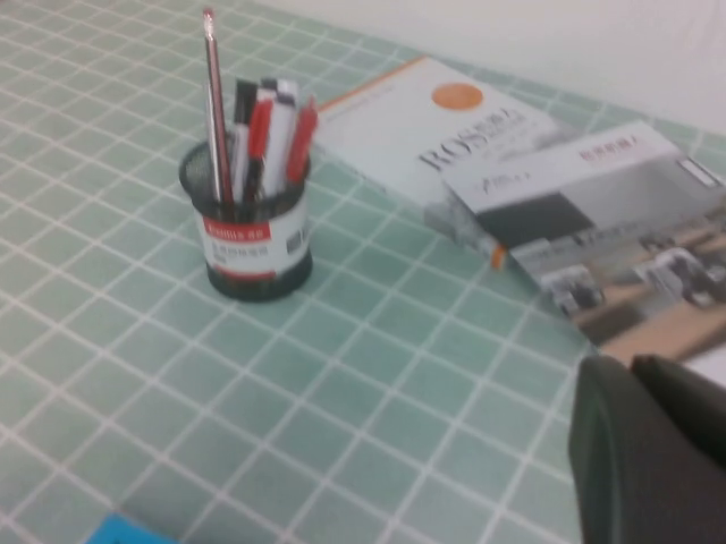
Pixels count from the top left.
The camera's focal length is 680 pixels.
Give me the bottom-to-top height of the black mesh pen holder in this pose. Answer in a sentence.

Its top is 0.098 meters up.

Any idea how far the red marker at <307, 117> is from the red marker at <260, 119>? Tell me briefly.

0.032 meters or so.

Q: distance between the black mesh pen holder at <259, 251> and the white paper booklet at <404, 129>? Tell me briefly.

0.249 meters or so.

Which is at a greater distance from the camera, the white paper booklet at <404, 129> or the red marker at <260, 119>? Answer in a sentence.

The white paper booklet is more distant.

